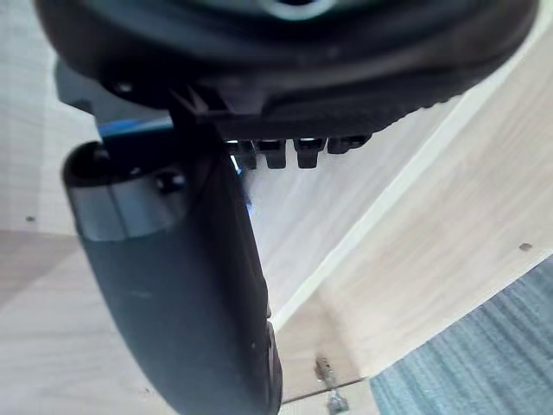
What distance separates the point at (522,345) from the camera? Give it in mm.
435
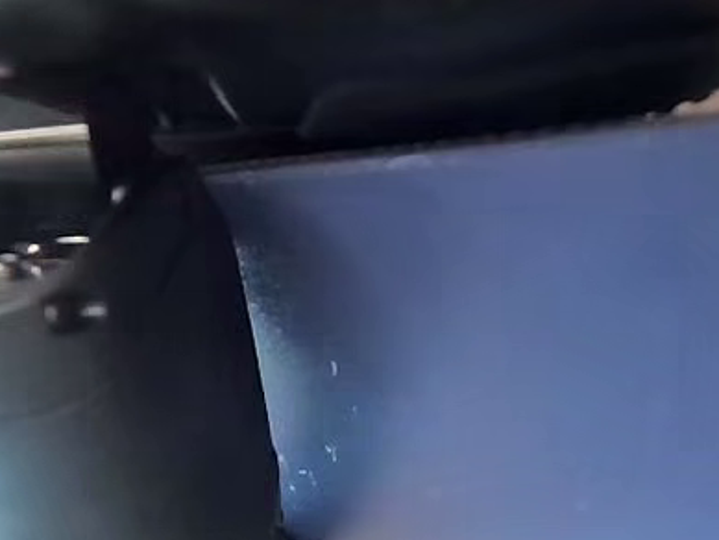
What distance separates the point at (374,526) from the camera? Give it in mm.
99
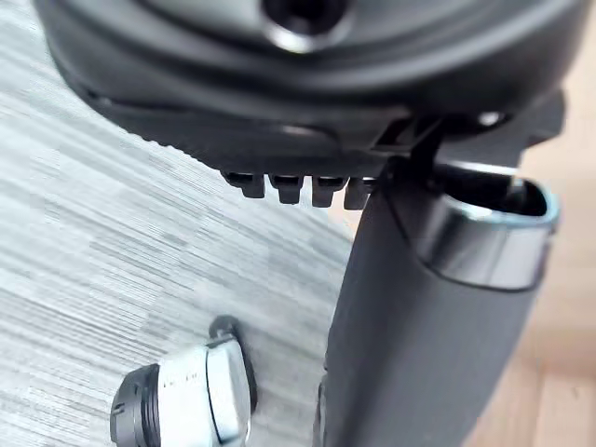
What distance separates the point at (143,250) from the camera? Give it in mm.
558
